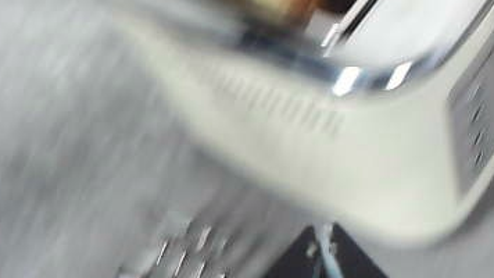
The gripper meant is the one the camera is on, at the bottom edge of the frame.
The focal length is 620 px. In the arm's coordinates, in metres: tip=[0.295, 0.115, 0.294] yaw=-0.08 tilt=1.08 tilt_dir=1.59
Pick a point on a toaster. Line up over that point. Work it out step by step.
Toaster: pixel (375, 114)
Where the gripper would land: below the picture
Gap right in the picture ≈ 0.004 m
Gap up in the picture ≈ 0.138 m
Picture right, in the arm's axes = (cos(yaw), sin(yaw)) = (cos(-0.08), sin(-0.08)) = (0.997, -0.080)
Picture up, in the arm's axes = (-sin(yaw), cos(yaw)) = (0.080, 0.997)
Move = gap right × picture right + gap up × picture up = 0.004 × (0.997, -0.080) + 0.138 × (0.080, 0.997) = (0.015, 0.137) m
Target = tip + move = (0.295, 0.115) + (0.015, 0.137) = (0.310, 0.252) m
Distance to move = √(0.015² + 0.137²) = 0.138 m
Lined up before moving (within 0.02 m)? 0.138 ≥ 0.02, so no
